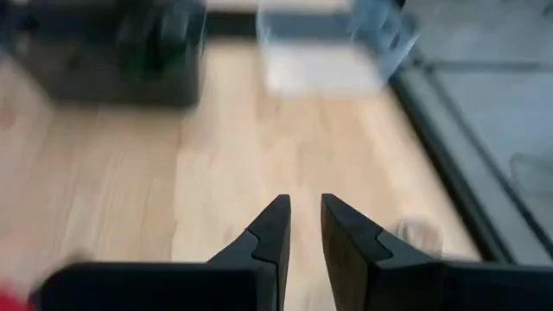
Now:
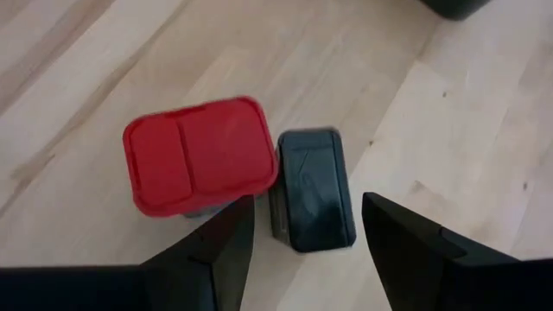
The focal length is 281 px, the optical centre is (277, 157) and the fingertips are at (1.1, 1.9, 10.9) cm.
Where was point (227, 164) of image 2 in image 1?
out of view
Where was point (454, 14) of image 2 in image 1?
[189, 101]
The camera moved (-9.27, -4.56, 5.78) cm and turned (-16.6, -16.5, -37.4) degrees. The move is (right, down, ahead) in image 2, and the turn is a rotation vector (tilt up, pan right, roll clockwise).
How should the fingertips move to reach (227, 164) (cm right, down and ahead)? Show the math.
Same point in image 1: out of view, so can't triangulate
Depth by eye ≈ 12.7 cm
Right of the camera = (x − centre x) × depth / focal length = (227 − 277) × 12.7 / 281 = -2.3 cm
Down from the camera = (y − centre y) × depth / focal length = (164 − 157) × 12.7 / 281 = 0.3 cm
Offset = (right, down, depth) − fingertips = (-2.3, 0.3, 12.7) − (1.1, 1.9, 10.9) = (-3.4, -1.6, 1.8) cm
Between the fingers? no
